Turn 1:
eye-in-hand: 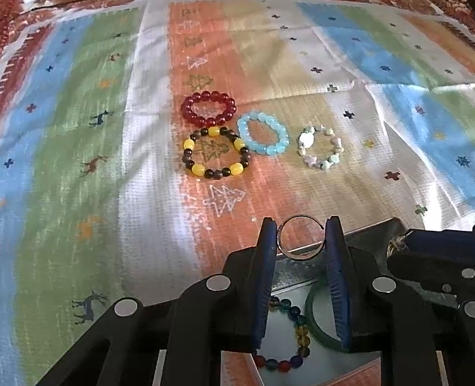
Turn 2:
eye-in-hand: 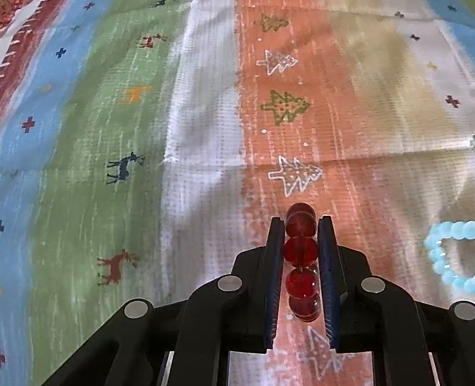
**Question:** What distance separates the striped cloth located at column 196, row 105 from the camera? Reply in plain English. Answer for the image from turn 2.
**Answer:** Along the camera's viewing axis, the striped cloth located at column 196, row 105 is 0.266 m out.

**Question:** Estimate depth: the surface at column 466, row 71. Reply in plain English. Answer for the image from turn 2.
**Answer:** The distance from the camera to the surface at column 466, row 71 is 0.281 m.

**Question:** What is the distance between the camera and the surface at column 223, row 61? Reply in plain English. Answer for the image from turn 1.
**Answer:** The range from the camera to the surface at column 223, row 61 is 0.457 m.

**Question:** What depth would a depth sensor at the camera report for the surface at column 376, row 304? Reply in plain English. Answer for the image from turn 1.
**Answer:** Along the camera's viewing axis, the surface at column 376, row 304 is 0.071 m out.

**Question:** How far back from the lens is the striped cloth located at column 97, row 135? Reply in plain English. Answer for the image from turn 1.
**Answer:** The striped cloth located at column 97, row 135 sits 0.348 m from the camera.

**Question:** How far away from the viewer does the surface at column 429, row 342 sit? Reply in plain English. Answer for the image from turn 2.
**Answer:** From the look of it, the surface at column 429, row 342 is 0.059 m from the camera.

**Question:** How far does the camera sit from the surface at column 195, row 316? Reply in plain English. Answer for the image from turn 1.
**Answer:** The surface at column 195, row 316 sits 0.073 m from the camera.

